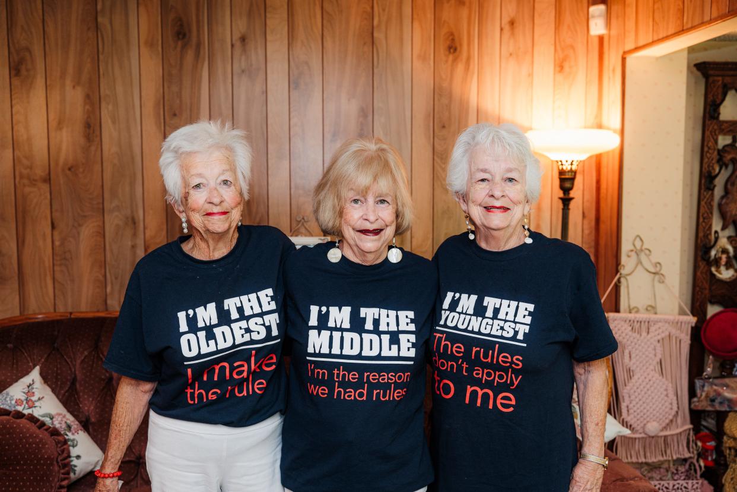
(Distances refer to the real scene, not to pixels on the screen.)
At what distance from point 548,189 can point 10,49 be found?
8.42 feet

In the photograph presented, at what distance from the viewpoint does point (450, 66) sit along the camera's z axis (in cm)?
266

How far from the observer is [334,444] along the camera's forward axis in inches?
52.0

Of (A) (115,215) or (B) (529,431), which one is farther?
(A) (115,215)

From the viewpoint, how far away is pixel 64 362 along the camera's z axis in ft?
6.88

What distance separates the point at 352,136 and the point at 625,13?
141 centimetres

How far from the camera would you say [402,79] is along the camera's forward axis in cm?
262

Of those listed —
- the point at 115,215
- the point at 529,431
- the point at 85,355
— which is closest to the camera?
the point at 529,431

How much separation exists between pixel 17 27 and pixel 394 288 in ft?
7.07

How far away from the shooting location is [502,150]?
141 cm

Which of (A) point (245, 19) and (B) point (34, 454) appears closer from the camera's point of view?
(B) point (34, 454)

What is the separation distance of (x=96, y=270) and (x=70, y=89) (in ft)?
2.67

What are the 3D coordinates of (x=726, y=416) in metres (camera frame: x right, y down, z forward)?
(1.70, 0.81, 2.62)

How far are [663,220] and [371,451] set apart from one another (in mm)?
2040

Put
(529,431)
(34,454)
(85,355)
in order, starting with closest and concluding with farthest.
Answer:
(529,431) → (34,454) → (85,355)

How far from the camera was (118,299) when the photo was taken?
100.0 inches

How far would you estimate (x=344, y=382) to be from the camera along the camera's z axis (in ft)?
4.32

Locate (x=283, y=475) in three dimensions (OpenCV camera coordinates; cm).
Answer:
(-22, 58, 139)

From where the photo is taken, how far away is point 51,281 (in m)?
2.49

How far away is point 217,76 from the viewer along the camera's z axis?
251cm

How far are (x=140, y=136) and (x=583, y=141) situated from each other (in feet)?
6.54

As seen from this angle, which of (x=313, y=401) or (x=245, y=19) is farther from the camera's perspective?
(x=245, y=19)

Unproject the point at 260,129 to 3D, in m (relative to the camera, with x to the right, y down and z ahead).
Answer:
(-0.50, -0.54, 2.55)
